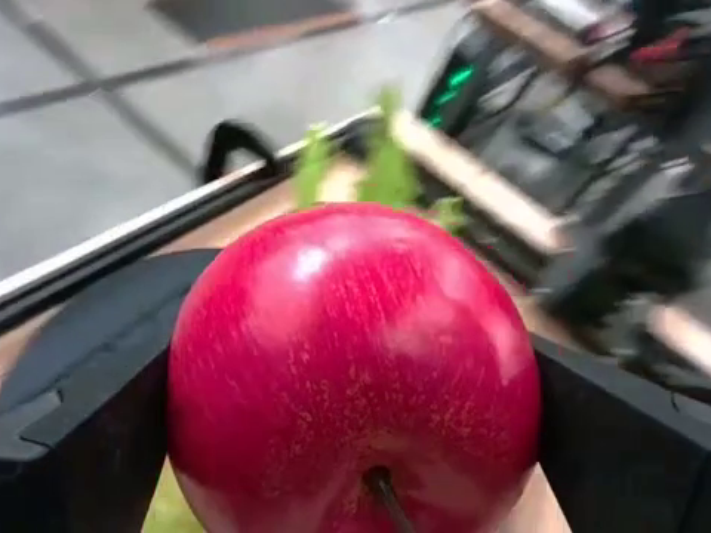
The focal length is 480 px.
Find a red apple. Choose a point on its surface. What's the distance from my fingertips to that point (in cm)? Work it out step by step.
Where the fingertips would meet: at (357, 354), depth ≈ 11.0 cm
Red apple: at (354, 363), depth ≈ 7.6 cm
Forward = object depth - fingertip depth = 7.6 - 11.0 = -3.4 cm
Right of the fingertips ≈ -0.3 cm
Down from the fingertips ≈ -0.4 cm
Total distance = sqrt(forward^2 + right^2 + down^2) = sqrt((-3.4)^2 + (-0.3)^2 + (-0.4)^2) = 3.4 cm
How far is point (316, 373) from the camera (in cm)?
7.5
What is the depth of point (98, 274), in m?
0.406
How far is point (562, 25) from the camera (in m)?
1.512
